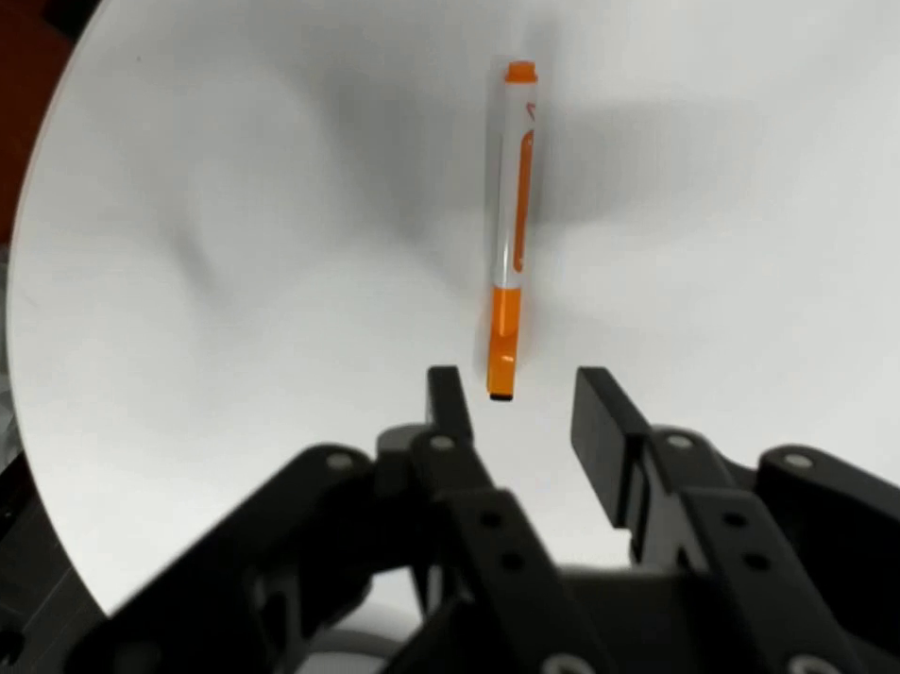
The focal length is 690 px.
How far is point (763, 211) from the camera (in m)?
0.241
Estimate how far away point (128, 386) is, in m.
0.304
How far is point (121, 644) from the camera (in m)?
0.081
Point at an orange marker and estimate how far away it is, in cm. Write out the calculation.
Pixel: (520, 73)
Opposite edges: (501, 400), (522, 61)
Size in the image = sqrt((522 - 501)^2 + (400 - 61)^2) = 340 px
Actual size: about 12.0 cm
Depth = focal length * actual size / size in the image = 690 * 12.0 / 340 = 24.4 cm
